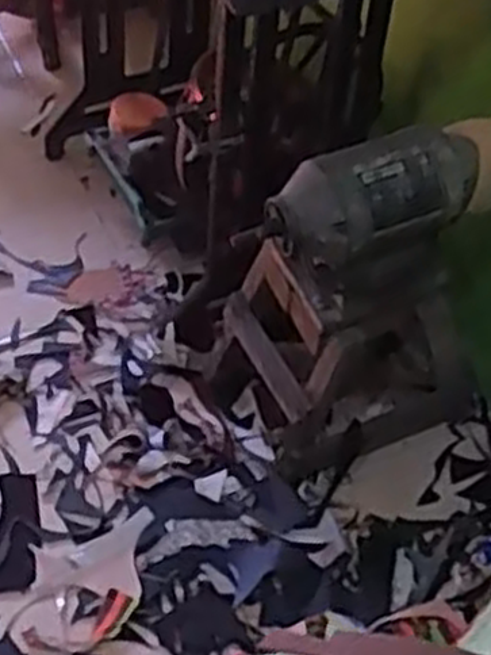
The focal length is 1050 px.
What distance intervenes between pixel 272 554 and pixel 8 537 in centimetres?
36.4

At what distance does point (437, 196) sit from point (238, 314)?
41.5 cm

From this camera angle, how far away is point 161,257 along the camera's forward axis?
180.0cm

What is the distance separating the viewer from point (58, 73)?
219.9 cm

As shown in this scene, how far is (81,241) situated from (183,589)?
72.7 centimetres

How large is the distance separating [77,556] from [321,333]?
1.486ft

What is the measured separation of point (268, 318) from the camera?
151.7 cm

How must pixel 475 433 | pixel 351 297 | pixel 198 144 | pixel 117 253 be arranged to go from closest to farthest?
pixel 351 297 < pixel 198 144 < pixel 475 433 < pixel 117 253

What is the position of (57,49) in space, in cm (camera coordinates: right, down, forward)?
(-42.1, -62.3, 230.3)

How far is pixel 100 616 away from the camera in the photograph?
53.87 inches

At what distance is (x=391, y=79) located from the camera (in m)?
1.568

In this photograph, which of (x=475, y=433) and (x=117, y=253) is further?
(x=117, y=253)

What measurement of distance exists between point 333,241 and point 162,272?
2.120 feet

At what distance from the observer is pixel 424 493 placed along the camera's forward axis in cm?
155.1

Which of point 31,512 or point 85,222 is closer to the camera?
point 31,512

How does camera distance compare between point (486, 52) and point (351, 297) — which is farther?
point (486, 52)

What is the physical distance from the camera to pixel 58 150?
202.2 cm

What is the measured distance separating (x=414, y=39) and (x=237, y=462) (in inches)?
26.13

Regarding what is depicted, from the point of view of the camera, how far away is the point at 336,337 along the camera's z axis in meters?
1.344

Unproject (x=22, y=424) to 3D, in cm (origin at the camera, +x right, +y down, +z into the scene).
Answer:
(-33.9, 14.7, 157.7)

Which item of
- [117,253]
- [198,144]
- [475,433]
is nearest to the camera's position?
[198,144]

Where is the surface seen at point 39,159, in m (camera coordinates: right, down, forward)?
(-0.403, -0.331, 2.023)

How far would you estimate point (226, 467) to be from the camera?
1.546 metres
